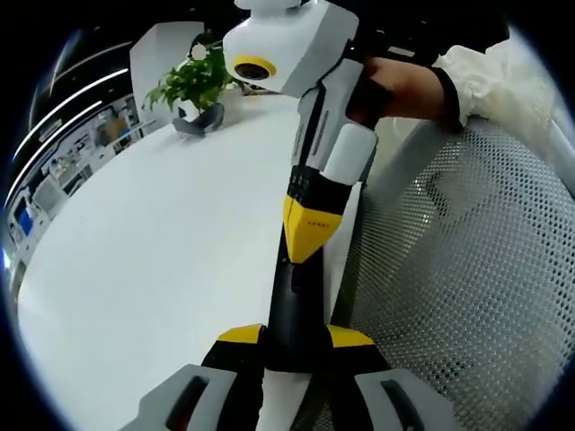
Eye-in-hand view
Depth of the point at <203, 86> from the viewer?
~41.8 cm.

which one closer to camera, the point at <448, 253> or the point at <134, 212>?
The point at <448, 253>.

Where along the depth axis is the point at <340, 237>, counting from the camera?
~18.4 cm.

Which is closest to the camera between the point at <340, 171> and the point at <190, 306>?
The point at <340, 171>.

